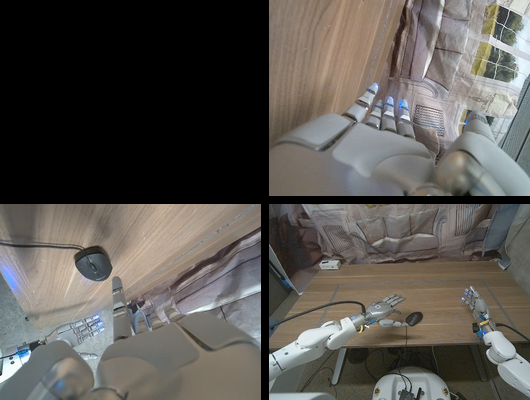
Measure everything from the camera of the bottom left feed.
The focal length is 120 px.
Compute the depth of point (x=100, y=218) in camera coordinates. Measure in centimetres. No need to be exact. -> Point (x=100, y=218) sits about 16 centimetres away.
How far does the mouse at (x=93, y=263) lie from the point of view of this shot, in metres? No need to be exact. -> Depth: 0.22 metres.
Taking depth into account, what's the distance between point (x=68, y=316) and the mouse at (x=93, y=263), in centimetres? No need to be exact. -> Around 59 centimetres.
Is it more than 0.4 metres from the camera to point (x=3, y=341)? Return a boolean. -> True
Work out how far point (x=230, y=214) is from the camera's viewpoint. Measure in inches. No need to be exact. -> The camera is 11 inches from point (x=230, y=214).
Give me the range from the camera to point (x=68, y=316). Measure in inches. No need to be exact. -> The depth is 28 inches.
